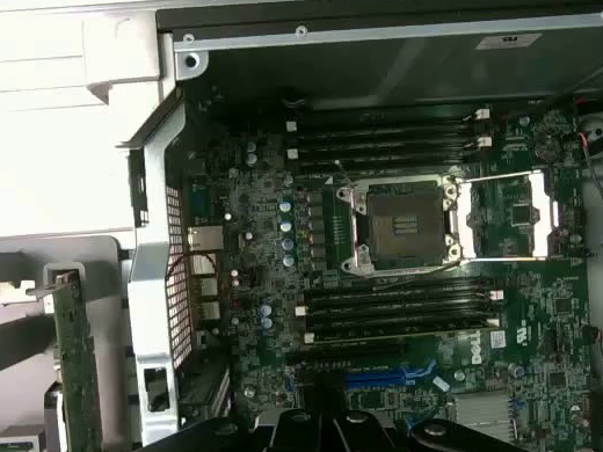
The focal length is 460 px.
What width must the gripper clear to close on the square CPU chip at 406,217? Around 0.058 m.
Estimate the distance between the camera and the square CPU chip at 406,217. Around 0.350 m.
